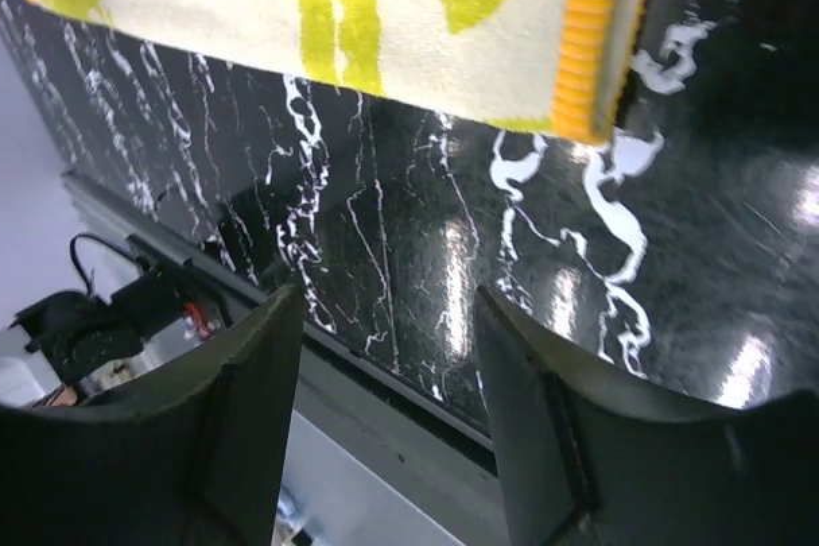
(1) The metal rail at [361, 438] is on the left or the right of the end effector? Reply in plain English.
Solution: I'm going with left.
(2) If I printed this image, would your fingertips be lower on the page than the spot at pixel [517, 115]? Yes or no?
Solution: Yes.
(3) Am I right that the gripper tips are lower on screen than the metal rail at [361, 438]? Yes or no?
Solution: No.
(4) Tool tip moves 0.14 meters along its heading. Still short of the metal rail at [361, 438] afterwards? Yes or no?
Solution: No.
